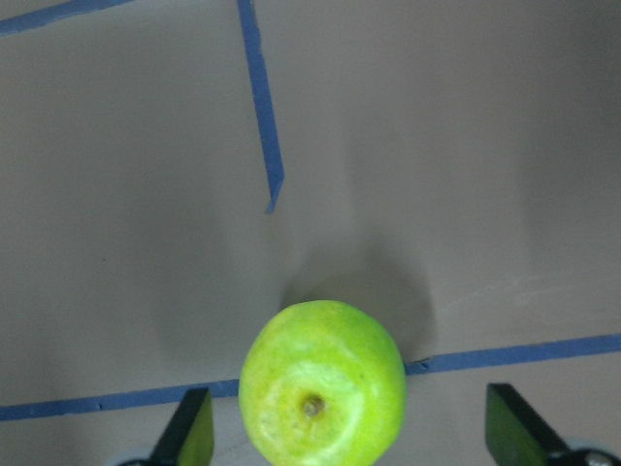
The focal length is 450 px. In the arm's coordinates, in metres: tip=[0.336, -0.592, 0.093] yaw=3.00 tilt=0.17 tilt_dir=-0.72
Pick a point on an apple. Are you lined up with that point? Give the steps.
Apple: at (322, 381)
Going straight down, the gripper lands at: (351, 366)
Gap right in the image ≈ -0.012 m
Gap up in the image ≈ -0.007 m
Image right, in the arm's axes = (cos(yaw), sin(yaw)) = (cos(3.00), sin(3.00)) = (-0.990, 0.141)
Image up, in the arm's axes = (-sin(yaw), cos(yaw)) = (-0.141, -0.990)
Move = gap right × image right + gap up × image up = -0.012 × (-0.990, 0.141) + (-0.007) × (-0.141, -0.990) = (0.013, 0.005) m
Goal = tip + move = (0.336, -0.592) + (0.013, 0.005) = (0.349, -0.587) m
Length of the move = √(0.013² + 0.005²) = 0.014 m
Lined up (within 0.02 m)? 0.014 < 0.02, so yes
